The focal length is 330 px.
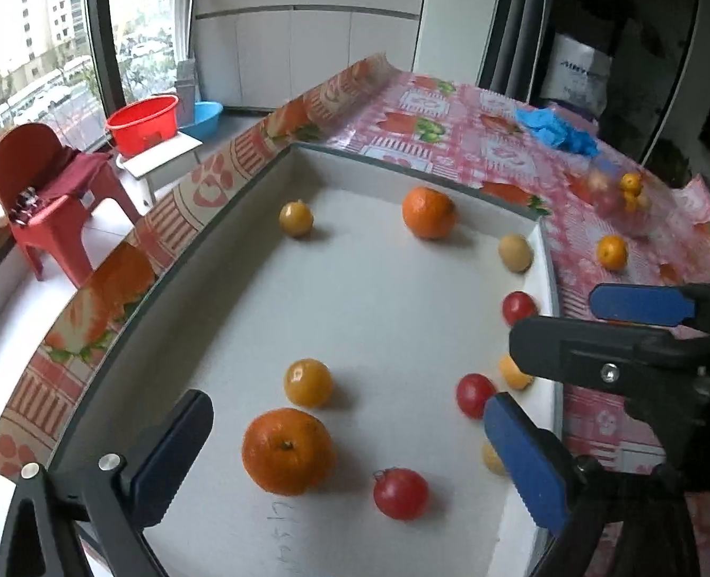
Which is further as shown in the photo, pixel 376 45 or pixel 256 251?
pixel 376 45

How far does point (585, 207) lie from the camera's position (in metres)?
0.31

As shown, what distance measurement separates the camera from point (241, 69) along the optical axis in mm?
1296

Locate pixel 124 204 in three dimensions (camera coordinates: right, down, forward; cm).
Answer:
(-77.0, -29.0, 87.8)

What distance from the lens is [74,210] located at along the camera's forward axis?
0.66 m

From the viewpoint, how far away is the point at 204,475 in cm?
12.0

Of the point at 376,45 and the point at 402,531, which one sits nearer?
the point at 402,531

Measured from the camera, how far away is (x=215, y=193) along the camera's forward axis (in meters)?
0.23

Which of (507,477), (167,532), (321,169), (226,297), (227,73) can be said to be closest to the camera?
(167,532)

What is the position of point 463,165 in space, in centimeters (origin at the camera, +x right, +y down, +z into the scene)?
(11.6, -13.2, 32.1)

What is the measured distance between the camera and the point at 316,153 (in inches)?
9.60

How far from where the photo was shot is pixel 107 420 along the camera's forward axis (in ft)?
0.39

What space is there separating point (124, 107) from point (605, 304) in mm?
1674

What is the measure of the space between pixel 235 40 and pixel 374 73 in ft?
4.07

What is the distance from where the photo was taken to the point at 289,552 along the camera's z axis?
0.10m

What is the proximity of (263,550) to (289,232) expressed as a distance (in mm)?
186

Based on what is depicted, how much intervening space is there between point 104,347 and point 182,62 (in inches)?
63.35

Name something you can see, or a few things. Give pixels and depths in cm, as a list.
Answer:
- small yellow-orange fruit (307, 383): 13.8 cm
- white tray (217, 297): 18.3 cm
- red tomato (401, 494): 10.9 cm
